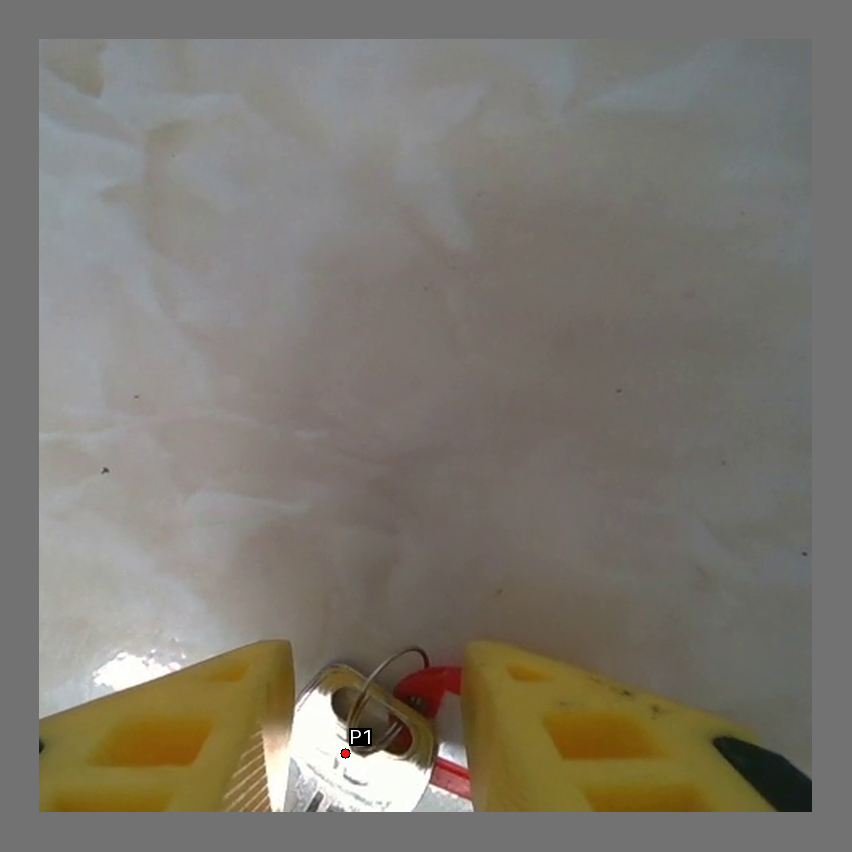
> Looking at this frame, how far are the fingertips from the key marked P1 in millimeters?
24
